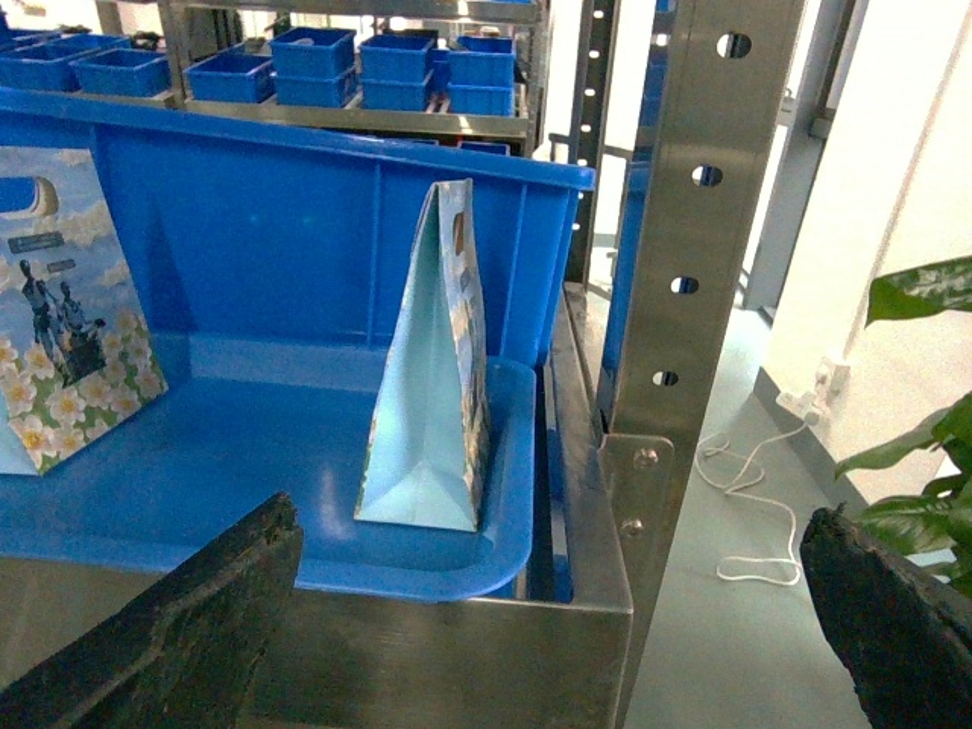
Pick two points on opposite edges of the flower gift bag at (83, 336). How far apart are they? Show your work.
True size ≈ 16.8 cm
Endpoints: (83, 151), (83, 447)
Size in the image = 447 − 151 = 296 px
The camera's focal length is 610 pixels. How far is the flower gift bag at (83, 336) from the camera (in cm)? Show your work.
Distance = focal length × true size / size in the image = 610 × 16.8 / 296 = 34.6 cm
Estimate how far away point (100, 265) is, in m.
0.354
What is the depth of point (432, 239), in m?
0.259
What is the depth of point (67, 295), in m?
0.330
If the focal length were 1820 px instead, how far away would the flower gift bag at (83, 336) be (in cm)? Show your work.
Distance = focal length × true size / size in the image = 1820 × 16.8 / 296 = 103.3 cm
